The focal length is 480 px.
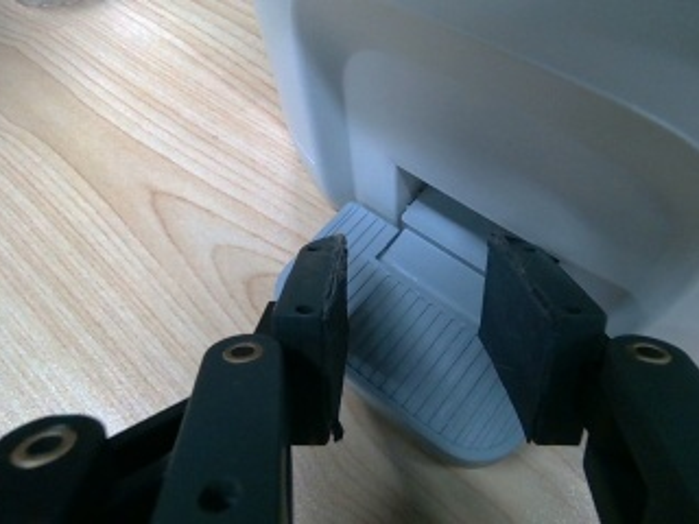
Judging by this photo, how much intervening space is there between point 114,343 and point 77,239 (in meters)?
0.04

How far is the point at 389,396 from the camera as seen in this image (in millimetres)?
101

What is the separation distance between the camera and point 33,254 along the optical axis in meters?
0.14

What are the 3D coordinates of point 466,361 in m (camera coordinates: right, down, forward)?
(0.024, 0.020, 0.094)

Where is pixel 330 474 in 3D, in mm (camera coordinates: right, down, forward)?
(-4, 47, 105)

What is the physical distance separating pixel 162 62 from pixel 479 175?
14.9cm

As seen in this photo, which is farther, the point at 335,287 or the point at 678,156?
the point at 335,287

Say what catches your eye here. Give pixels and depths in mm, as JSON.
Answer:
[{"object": "grey ribbed pedal", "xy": [429, 370], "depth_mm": 94}]

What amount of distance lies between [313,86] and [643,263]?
70 mm

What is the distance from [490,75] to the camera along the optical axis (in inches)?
2.60

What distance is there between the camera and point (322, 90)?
0.10m

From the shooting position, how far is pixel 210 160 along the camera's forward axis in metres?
0.16

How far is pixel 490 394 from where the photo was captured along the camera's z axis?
9.1 centimetres

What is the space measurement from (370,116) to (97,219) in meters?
0.10

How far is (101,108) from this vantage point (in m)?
0.17

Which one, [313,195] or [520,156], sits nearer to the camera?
[520,156]

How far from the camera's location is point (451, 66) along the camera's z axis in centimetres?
7.0

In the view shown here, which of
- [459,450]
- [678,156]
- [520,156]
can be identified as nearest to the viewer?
[678,156]
